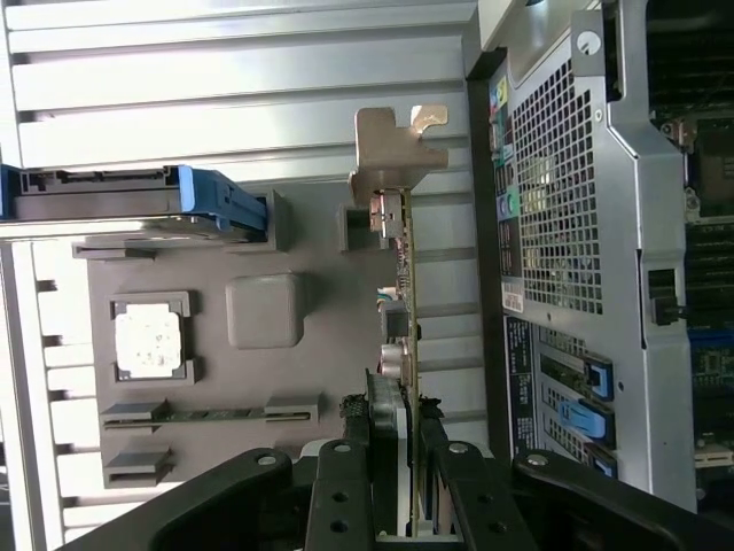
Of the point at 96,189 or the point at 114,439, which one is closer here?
the point at 96,189

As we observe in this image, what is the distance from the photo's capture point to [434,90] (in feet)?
1.047

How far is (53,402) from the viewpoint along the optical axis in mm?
327

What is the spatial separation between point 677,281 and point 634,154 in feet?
0.156

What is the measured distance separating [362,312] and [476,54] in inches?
7.18

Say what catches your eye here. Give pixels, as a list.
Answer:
- gpu [405,300]

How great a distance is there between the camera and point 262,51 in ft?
1.039

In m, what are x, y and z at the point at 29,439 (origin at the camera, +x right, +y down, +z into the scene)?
(-0.247, 0.116, 0.327)

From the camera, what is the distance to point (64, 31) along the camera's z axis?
0.316 m

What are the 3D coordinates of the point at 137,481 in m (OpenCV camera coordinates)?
(-0.152, 0.133, 0.298)

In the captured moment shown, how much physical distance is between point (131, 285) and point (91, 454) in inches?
5.15

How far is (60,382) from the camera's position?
0.326 meters

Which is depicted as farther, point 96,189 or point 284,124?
point 284,124

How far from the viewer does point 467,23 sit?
316 mm

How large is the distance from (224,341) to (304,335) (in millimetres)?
57

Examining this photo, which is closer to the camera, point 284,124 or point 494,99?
point 494,99

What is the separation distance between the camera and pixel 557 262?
0.730 feet

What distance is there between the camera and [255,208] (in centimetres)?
25.1
